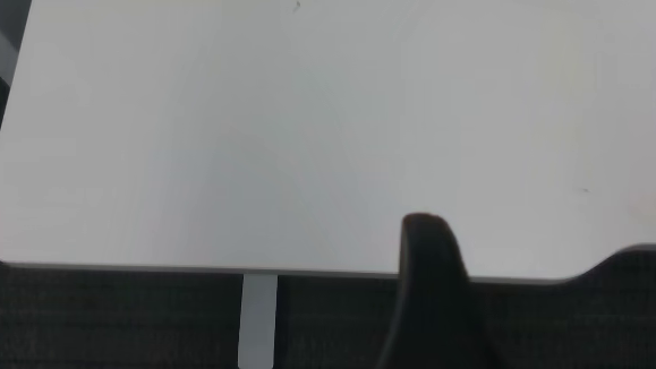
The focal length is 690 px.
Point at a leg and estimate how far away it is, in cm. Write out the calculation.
Pixel: (256, 334)
Opposite edges: (240, 321), (274, 322)
Span in the image = √((274 − 240)² + (322 − 321)²) = 34 px
True span ≈ 6.4 cm
Distance from the camera = focal length × true span / span in the image = 690 × 6.4 / 34 = 129.9 cm
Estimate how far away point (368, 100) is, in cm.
52.7
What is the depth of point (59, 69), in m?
0.552
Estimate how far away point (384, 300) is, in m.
1.328
